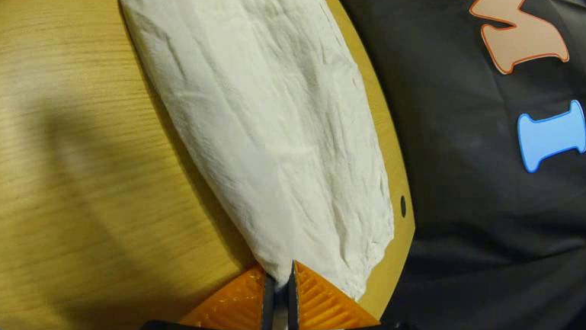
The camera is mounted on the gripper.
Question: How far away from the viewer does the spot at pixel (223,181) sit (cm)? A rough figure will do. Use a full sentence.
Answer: In camera coordinates, the spot at pixel (223,181) has a depth of 12 centimeters.

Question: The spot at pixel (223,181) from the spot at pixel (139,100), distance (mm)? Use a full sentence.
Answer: A straight line from the spot at pixel (223,181) to the spot at pixel (139,100) would be 63 millimeters long.

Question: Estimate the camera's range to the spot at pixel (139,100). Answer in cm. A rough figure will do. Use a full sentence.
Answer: The spot at pixel (139,100) has a depth from the camera of 10 centimeters.

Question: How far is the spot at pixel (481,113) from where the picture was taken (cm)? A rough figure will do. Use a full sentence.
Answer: From where the picture was taken, the spot at pixel (481,113) is about 48 centimeters away.

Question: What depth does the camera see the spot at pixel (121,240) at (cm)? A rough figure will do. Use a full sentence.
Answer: From the viewpoint of this photo, the spot at pixel (121,240) is 8 centimeters away.

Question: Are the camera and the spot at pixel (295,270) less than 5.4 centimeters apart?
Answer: no

